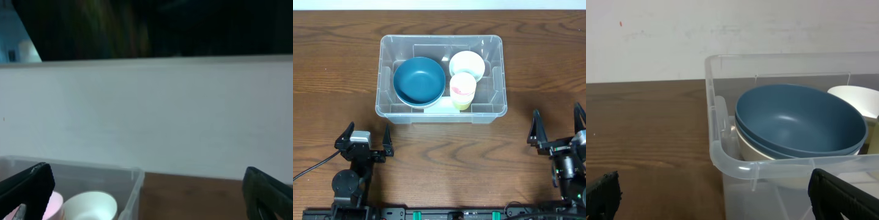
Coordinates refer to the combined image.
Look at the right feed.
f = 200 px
What is the depth gap between the gripper fingertips and the cream-coloured bowl at (749, 149), along the approach direction only? Report lengths in centimetres. No need to be exact. Number only.
Answer: 13
The cream-coloured bowl at (749, 149), left of the hand or right of it?
Answer: right
